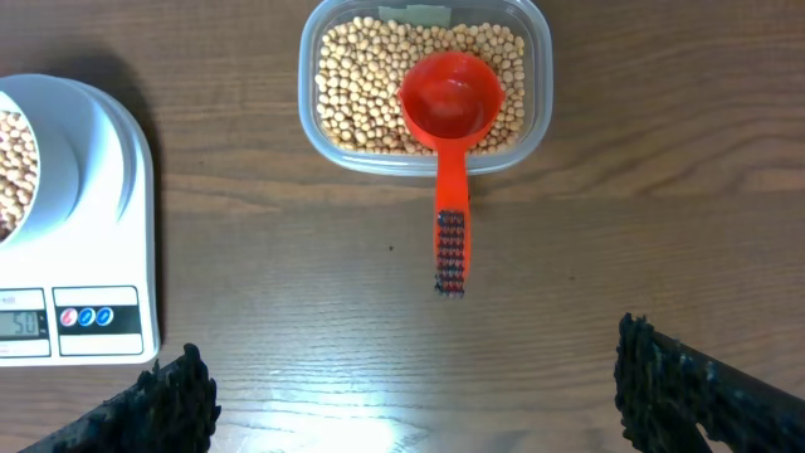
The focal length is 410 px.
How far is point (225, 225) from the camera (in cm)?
33.0
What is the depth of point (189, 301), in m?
0.329
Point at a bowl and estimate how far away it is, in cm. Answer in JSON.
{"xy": [411, 164], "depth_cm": 25.4}
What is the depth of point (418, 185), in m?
0.327
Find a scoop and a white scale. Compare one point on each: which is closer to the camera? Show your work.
Scoop: at (450, 93), depth ~ 27.3 cm
White scale: at (77, 276), depth ~ 31.0 cm
Compare the depths: 27.3 < 31.0
Closer: scoop
